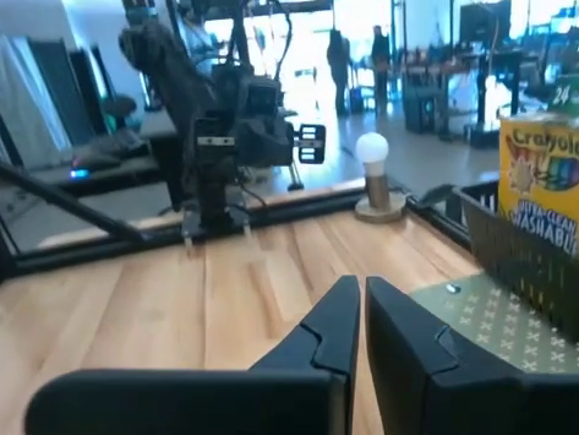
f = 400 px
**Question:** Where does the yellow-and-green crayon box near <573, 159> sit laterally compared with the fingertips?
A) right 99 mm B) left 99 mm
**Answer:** A) right 99 mm

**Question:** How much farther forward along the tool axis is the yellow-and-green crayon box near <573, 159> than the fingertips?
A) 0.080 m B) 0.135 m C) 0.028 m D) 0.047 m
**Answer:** A) 0.080 m

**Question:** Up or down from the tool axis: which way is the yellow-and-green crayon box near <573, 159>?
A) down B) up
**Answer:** B) up

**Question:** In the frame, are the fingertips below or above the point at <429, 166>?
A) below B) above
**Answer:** A) below

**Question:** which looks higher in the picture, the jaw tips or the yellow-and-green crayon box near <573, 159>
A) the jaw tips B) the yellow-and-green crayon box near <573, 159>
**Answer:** B) the yellow-and-green crayon box near <573, 159>

